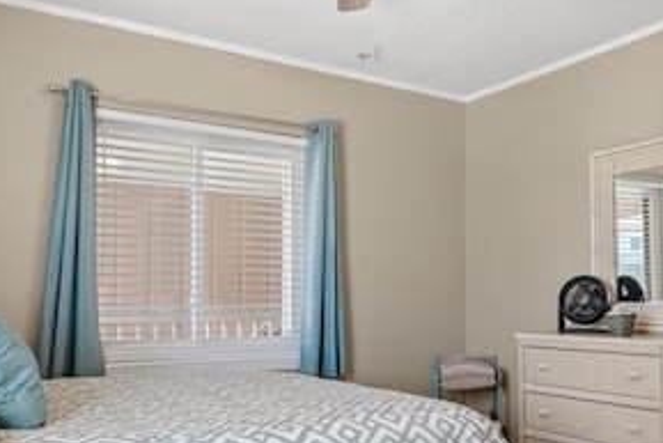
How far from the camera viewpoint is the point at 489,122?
4.56m

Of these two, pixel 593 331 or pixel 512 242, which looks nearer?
pixel 593 331

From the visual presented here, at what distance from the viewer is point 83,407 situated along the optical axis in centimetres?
228

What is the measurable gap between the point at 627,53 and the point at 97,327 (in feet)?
9.73

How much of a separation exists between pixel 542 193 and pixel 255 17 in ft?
6.20

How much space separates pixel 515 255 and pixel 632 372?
4.58ft

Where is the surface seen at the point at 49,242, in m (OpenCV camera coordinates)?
(-1.29, 0.11, 3.31)

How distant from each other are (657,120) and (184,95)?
2387mm

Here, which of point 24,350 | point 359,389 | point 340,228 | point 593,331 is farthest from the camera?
point 340,228

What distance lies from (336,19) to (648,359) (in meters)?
2.12

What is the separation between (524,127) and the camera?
428cm

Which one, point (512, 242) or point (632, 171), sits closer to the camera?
point (632, 171)

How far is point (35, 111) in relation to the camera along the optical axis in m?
3.37

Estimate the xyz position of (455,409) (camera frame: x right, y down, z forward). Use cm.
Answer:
(39, 60, 217)

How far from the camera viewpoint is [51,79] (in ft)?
11.2

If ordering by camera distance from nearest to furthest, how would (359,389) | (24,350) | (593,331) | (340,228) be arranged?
1. (24,350)
2. (359,389)
3. (593,331)
4. (340,228)

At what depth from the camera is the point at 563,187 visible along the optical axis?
3986 mm

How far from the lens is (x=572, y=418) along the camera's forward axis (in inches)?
125

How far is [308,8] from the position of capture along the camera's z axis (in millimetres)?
3375

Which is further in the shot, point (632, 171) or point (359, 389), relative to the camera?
point (632, 171)

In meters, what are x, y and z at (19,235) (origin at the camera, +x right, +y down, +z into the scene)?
(-1.41, 0.07, 3.28)

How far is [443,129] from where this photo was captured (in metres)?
4.66

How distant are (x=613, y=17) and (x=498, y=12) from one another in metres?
0.56
